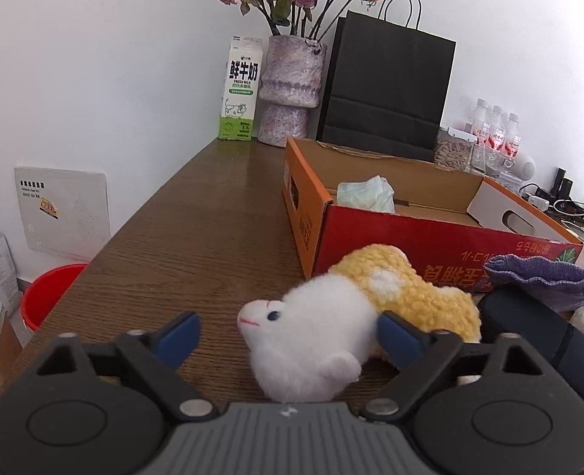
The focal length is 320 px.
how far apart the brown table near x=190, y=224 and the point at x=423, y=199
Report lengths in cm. 34.3 centimeters
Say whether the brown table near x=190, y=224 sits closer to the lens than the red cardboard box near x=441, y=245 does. no
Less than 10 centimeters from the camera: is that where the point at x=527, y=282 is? no
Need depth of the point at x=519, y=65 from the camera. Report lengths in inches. 25.0 inches or so.
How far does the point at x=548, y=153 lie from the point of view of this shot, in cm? Depth: 75.0 centimeters.
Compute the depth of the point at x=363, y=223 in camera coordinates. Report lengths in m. It's about 0.204 meters away.
